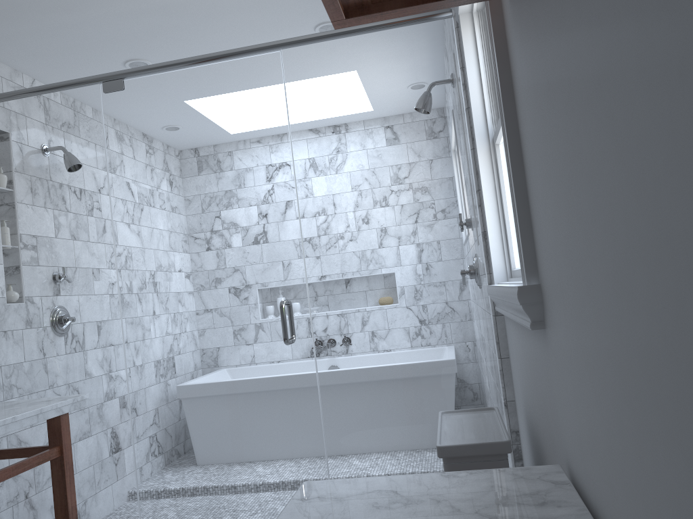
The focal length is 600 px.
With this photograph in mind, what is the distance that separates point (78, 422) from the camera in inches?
199

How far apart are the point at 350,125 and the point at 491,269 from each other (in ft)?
18.3

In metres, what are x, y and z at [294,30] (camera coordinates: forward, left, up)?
(3.10, 0.27, 1.19)

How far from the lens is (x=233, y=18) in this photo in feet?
9.52

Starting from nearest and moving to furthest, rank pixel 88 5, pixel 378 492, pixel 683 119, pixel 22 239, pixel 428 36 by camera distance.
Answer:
1. pixel 683 119
2. pixel 378 492
3. pixel 88 5
4. pixel 22 239
5. pixel 428 36

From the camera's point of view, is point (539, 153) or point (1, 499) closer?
point (539, 153)

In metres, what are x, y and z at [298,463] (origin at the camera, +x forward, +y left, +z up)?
(5.11, 0.41, -1.74)

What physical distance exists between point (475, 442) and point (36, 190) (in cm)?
571

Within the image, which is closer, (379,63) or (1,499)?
(1,499)

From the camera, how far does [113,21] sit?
9.17 ft

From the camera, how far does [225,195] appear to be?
7197 millimetres

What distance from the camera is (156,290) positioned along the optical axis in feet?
20.5

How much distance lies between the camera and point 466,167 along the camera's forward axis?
570 cm

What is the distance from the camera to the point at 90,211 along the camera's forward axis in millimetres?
6163

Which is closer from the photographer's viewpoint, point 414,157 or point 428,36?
point 428,36

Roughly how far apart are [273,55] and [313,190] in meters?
1.57

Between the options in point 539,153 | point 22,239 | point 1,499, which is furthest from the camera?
point 22,239

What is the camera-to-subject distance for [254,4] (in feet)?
9.15

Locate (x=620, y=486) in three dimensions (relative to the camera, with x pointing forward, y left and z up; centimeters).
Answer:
(79, -36, -30)

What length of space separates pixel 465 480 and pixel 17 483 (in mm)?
4758

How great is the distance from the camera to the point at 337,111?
24.3ft

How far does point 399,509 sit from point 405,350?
529 cm

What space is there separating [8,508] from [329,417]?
2.64 meters
